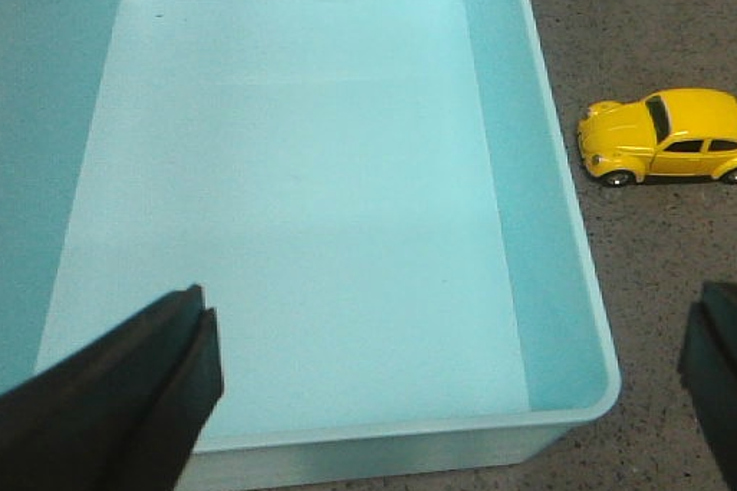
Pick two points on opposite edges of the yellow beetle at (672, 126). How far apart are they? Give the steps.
True size ≈ 4.7 cm
Edge pixels: (671, 90), (674, 176)
Apparent size = √((674 - 671)² + (176 - 90)²) = 86 px
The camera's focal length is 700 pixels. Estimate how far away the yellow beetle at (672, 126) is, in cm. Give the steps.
Distance = focal length × true size / apparent size = 700 × 4.7 / 86 = 38.3 cm
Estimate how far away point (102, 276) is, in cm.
33.9
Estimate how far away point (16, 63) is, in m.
0.314
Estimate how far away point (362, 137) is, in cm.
39.6
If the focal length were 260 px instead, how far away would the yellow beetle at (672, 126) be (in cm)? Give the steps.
Distance = focal length × true size / apparent size = 260 × 4.7 / 86 = 14.2 cm
